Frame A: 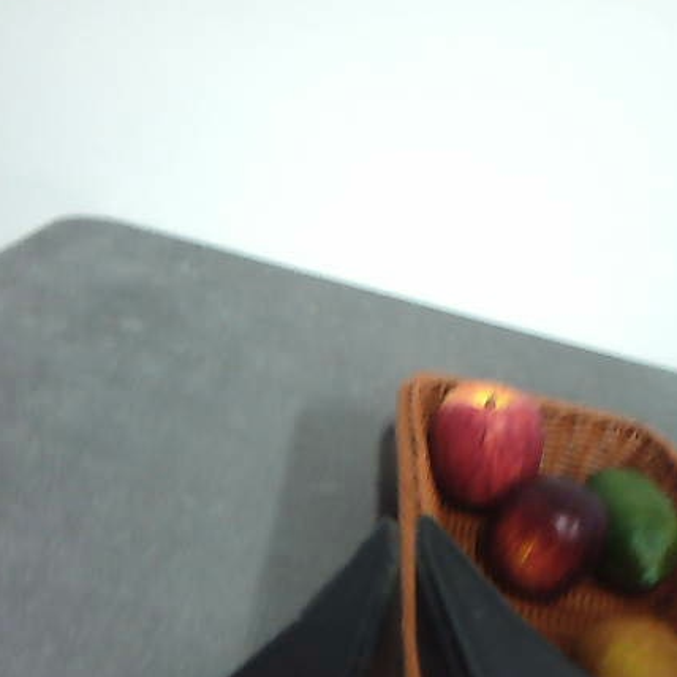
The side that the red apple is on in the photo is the right.
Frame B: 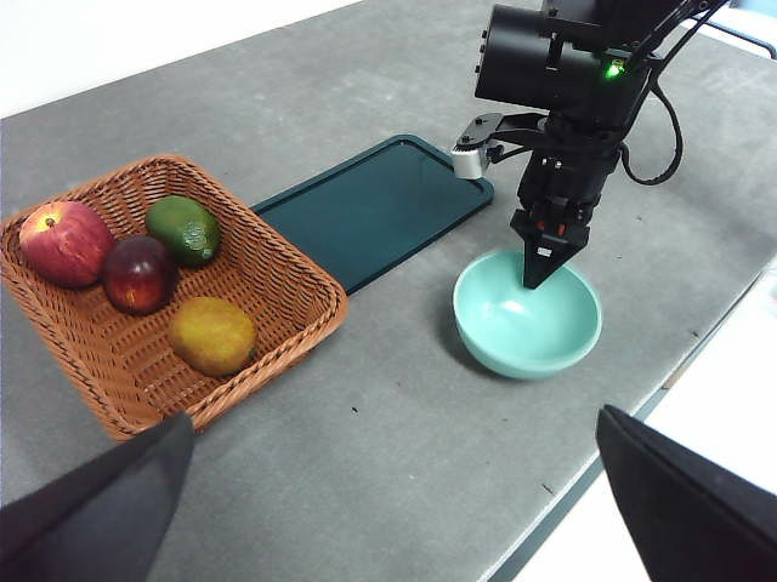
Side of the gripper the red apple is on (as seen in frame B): left
